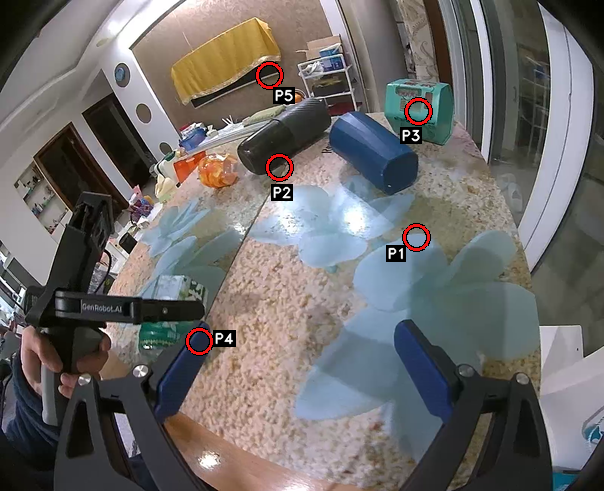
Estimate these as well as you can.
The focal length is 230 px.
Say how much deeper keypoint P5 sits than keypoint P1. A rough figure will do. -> 53 inches
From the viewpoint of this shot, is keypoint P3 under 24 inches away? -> Yes
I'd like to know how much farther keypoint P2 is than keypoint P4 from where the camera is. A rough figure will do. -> 11 inches
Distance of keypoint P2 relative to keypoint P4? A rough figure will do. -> 13 inches
